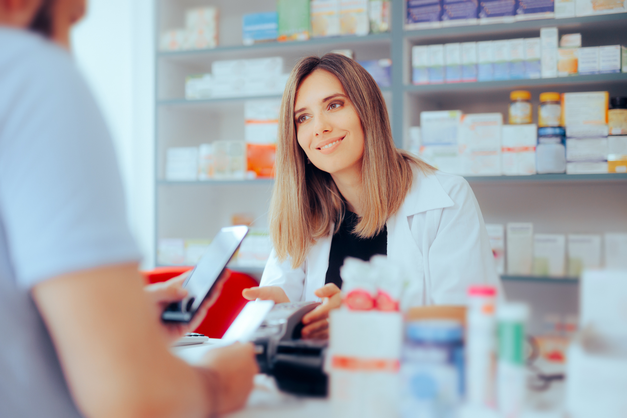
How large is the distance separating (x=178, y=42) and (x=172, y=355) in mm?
2621

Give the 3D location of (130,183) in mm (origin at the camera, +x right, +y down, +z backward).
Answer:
(-1168, -160, -3234)

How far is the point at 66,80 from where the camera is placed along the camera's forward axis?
484 millimetres

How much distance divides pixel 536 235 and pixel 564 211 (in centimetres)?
38

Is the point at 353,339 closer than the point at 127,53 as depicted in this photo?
Yes

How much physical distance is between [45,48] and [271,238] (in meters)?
1.30

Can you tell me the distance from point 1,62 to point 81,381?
311 millimetres

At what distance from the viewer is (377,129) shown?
1667 millimetres

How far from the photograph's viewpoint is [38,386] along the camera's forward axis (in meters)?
0.56

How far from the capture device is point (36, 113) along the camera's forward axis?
47cm

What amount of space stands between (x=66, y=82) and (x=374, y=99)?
1.30m

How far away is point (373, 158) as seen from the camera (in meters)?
1.65

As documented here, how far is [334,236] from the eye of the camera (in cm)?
171

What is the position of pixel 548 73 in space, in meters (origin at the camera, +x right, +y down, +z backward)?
(1.02, -0.59, -2.19)

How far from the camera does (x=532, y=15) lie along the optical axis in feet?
7.23

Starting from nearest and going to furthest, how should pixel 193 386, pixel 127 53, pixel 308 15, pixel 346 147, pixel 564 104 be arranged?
pixel 193 386
pixel 346 147
pixel 564 104
pixel 308 15
pixel 127 53

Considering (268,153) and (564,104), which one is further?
(268,153)

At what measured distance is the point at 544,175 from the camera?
2.17m

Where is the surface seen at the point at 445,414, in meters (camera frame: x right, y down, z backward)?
(0.15, 0.23, -0.56)

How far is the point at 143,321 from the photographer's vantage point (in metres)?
0.50

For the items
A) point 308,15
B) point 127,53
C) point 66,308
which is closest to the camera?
point 66,308

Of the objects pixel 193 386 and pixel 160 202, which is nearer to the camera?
pixel 193 386

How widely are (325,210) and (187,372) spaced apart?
1225 millimetres
